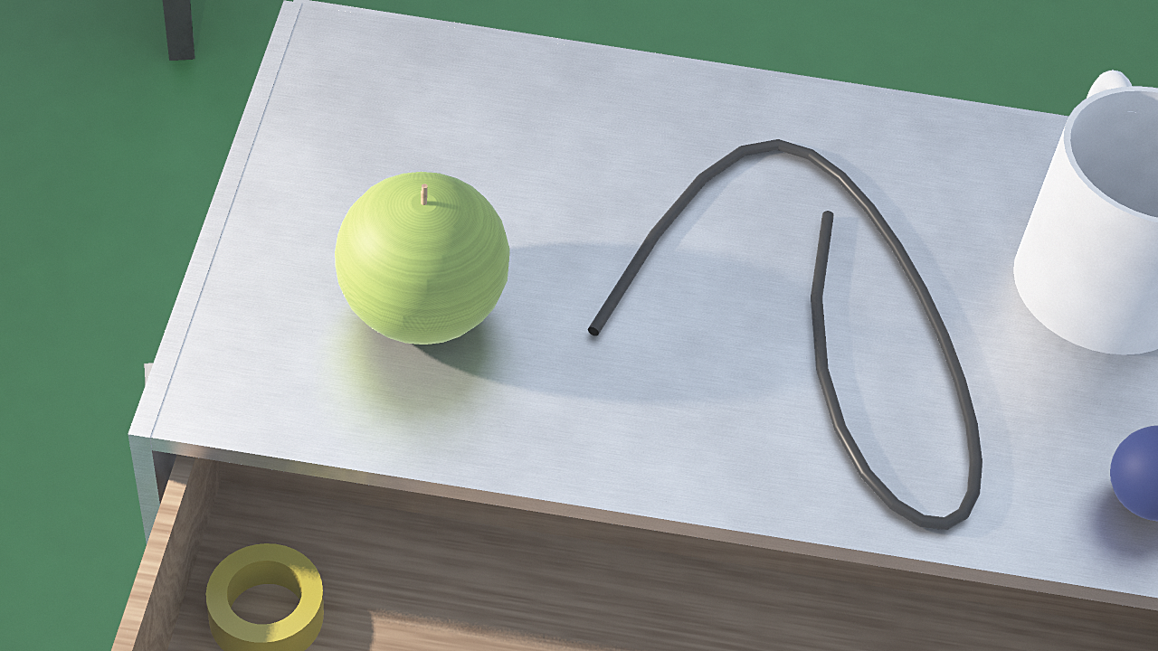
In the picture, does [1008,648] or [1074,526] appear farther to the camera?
[1008,648]

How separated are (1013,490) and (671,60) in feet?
0.952

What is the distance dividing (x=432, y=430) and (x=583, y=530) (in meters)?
0.102

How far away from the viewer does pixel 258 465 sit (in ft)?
2.664

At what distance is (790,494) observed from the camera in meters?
0.815

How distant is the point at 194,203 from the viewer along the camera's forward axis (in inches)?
98.62

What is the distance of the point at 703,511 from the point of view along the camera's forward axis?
2.643 ft

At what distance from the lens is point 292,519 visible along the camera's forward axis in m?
0.884

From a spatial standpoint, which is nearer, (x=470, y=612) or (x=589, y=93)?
(x=470, y=612)

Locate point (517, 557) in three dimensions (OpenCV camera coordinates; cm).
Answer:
(-2.8, 10.5, 88.1)

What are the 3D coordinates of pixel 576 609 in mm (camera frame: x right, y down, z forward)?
(-1, 126, 866)

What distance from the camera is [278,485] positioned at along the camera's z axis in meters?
0.890

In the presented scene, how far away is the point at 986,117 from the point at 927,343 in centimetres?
15.5

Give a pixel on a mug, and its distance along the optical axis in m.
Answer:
(1093, 237), 0.834 m

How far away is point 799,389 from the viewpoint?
0.851 metres

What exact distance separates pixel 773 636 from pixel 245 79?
1.932 m

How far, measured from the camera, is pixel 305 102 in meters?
0.939
